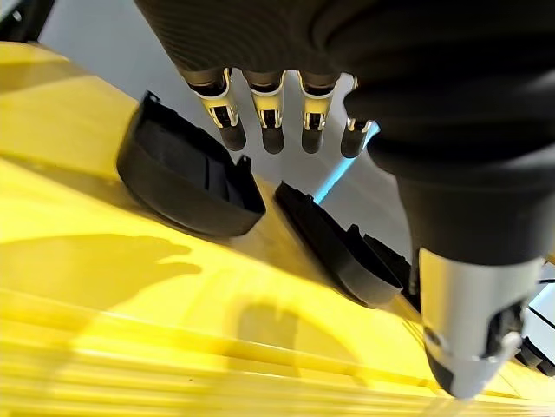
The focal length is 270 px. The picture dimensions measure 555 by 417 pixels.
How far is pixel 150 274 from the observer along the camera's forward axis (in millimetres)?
161

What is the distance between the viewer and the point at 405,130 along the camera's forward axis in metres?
0.06

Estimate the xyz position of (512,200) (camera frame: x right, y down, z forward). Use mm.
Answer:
(50, -5, 59)

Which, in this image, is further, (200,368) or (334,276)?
(334,276)

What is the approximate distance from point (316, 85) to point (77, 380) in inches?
7.21

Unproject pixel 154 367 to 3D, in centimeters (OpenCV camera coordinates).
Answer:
(-6.0, 6.6, 12.6)

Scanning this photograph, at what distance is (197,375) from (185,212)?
0.12m

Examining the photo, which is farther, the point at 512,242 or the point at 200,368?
the point at 200,368

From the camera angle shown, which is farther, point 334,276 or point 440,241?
point 334,276

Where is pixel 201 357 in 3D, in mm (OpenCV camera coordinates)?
(-43, 70, 143)

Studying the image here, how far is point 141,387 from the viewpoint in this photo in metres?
0.13

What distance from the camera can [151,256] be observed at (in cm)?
17.4

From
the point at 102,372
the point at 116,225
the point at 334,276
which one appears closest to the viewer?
the point at 102,372

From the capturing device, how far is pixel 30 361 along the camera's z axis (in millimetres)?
102

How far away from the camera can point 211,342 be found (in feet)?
0.50

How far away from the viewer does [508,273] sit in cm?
7.1

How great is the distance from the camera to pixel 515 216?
61 mm

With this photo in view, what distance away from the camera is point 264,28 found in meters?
0.07

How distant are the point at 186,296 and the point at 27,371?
0.242ft

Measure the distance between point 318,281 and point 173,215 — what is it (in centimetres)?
17.5

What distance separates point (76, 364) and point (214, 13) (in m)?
0.13

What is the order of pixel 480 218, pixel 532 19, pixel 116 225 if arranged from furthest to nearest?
1. pixel 116 225
2. pixel 480 218
3. pixel 532 19

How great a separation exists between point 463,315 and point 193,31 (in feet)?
0.37
